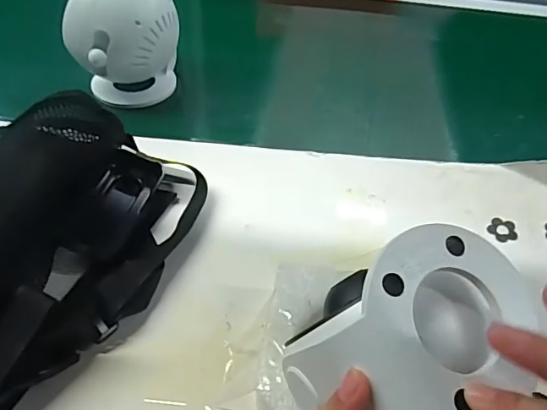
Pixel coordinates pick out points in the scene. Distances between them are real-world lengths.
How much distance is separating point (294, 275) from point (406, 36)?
0.475m

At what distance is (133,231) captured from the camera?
1.305 feet

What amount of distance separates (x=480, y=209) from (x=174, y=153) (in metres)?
0.292

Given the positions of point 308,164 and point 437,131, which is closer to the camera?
point 308,164

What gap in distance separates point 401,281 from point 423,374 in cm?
4.1

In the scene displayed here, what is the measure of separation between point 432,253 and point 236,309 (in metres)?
0.181

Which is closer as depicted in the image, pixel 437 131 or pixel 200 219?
pixel 200 219

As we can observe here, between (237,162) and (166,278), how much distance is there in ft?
0.459

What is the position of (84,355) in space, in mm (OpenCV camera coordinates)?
(-129, 104, 328)

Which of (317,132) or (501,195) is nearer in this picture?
(501,195)

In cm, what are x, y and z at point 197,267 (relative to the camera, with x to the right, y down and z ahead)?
(-6.1, 5.1, 38.5)

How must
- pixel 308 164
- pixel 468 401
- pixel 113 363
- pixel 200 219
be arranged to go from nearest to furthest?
pixel 468 401 → pixel 113 363 → pixel 200 219 → pixel 308 164

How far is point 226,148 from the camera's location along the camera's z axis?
47.0cm

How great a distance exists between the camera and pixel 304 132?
0.520 metres

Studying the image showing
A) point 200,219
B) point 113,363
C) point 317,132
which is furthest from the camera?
point 317,132

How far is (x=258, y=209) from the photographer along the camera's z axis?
1.397 ft

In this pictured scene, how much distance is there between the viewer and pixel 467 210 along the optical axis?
43.4cm

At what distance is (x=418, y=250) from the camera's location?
0.219m

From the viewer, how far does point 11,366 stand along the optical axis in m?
0.283

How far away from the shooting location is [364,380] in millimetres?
193

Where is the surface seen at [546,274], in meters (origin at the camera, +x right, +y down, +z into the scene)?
(0.234, 0.059, 0.388)

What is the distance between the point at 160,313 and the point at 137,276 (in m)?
0.034

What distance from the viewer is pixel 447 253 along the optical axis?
0.731 ft
